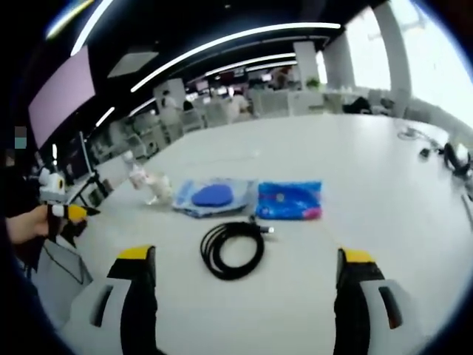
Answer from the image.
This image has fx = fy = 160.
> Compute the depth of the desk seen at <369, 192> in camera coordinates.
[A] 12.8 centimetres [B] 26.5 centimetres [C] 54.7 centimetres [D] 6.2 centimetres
[B] 26.5 centimetres
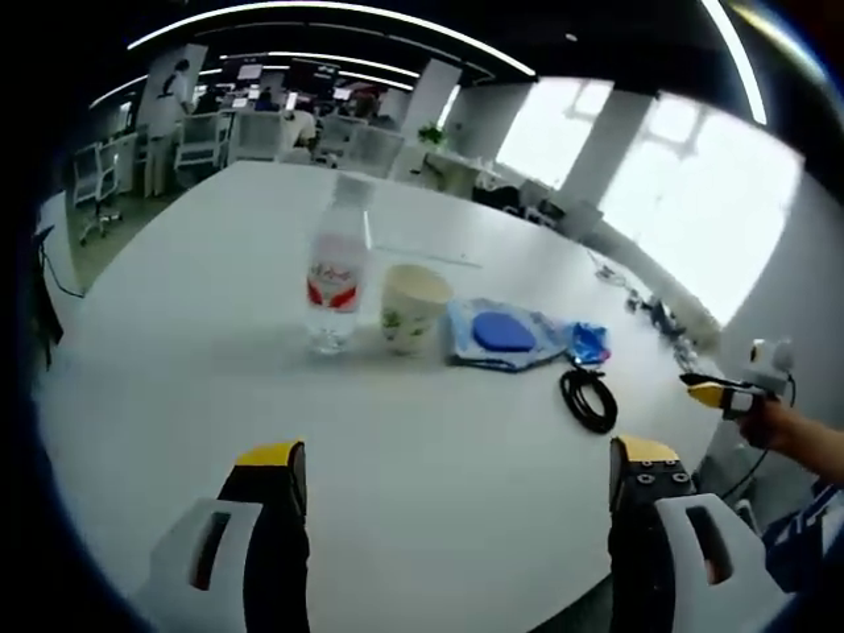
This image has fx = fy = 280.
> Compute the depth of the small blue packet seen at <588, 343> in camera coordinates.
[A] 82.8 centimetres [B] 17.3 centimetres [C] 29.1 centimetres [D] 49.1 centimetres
[D] 49.1 centimetres
